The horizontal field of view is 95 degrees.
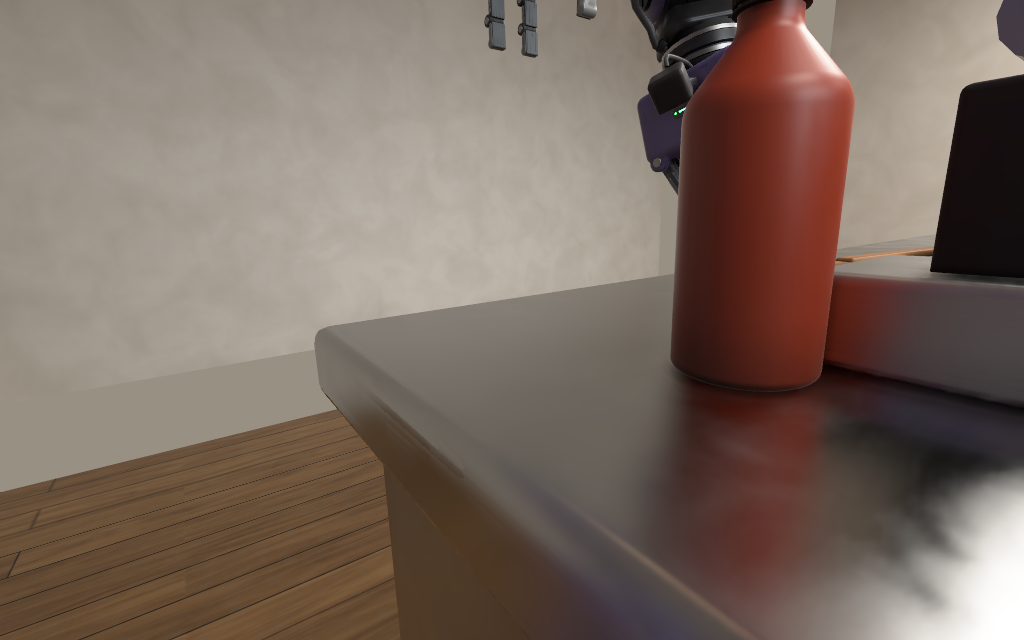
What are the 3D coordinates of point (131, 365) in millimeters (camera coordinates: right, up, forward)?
(-2532, -303, 3123)

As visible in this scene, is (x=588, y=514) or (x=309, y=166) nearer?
(x=588, y=514)

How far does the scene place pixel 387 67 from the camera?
372.6 centimetres

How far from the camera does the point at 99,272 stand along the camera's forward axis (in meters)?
2.953

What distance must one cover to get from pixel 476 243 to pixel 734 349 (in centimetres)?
428.7

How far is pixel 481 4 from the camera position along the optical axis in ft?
13.385

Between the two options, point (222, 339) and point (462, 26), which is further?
point (462, 26)

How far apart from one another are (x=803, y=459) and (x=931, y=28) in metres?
5.094

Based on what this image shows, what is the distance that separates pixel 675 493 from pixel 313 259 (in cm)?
387.4

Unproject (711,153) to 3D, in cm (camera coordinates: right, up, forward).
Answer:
(10.4, 8.7, 24.4)

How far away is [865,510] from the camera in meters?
0.157

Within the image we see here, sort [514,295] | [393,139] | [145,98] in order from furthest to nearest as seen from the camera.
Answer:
1. [514,295]
2. [393,139]
3. [145,98]

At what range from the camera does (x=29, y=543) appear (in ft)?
5.137

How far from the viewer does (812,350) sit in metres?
0.252

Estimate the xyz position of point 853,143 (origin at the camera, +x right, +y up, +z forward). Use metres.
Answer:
(2.967, 1.534, 4.078)

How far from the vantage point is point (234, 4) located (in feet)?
10.203

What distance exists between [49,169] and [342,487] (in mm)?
2718

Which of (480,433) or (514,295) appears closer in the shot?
(480,433)

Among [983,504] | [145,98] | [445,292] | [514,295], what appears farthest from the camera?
[514,295]

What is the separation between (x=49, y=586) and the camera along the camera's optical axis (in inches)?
54.20

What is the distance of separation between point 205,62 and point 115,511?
9.188ft

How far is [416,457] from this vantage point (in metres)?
0.253

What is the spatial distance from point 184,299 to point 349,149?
1.606 meters
